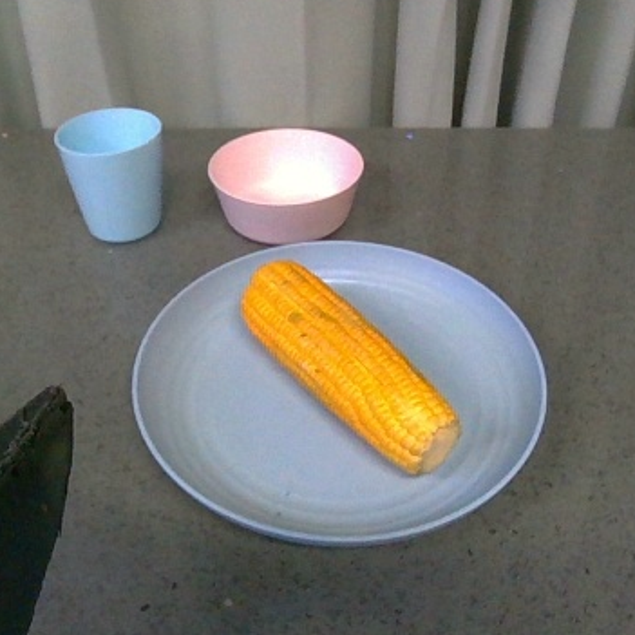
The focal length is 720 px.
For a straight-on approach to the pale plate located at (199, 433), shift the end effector 66 millimetres left and 209 millimetres down.
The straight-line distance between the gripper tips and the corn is 271 millimetres.
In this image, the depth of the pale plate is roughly 382 millimetres.
